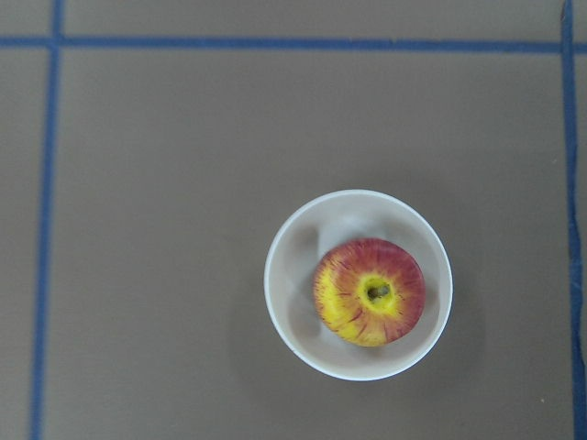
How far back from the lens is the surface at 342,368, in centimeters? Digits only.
26.1
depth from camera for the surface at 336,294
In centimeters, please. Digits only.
26.2
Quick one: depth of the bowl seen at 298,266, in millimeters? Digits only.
278
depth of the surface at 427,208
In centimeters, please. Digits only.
28.0
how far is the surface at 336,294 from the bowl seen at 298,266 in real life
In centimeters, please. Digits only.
3.2
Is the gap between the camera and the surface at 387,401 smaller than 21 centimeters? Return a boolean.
false
